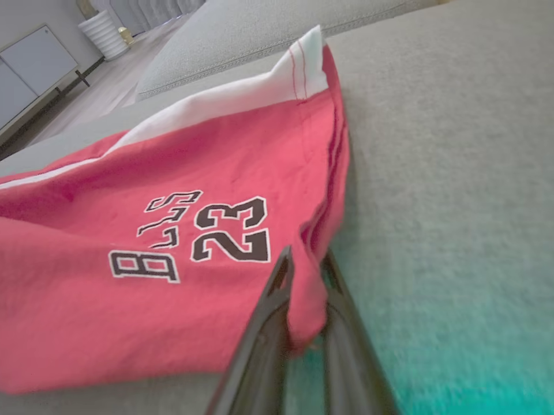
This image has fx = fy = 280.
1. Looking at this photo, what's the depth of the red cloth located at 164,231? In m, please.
around 0.132m
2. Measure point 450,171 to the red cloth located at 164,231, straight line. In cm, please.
around 12.3cm
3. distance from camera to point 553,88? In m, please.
around 0.113m
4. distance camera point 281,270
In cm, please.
around 8.7cm
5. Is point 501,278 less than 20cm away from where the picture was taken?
yes
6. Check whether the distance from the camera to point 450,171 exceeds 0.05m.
yes
